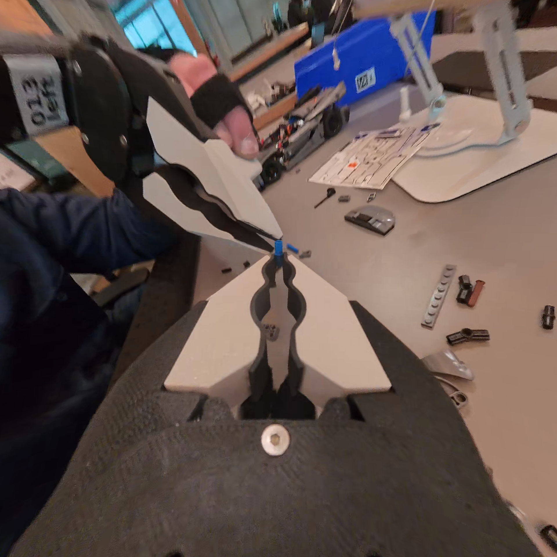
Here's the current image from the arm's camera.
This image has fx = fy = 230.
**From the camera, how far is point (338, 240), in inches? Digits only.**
11.6

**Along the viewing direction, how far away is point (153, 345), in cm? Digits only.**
7.5

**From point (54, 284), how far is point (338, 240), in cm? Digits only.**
38.0

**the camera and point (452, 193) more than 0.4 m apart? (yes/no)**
no

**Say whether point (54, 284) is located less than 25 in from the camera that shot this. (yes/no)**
yes

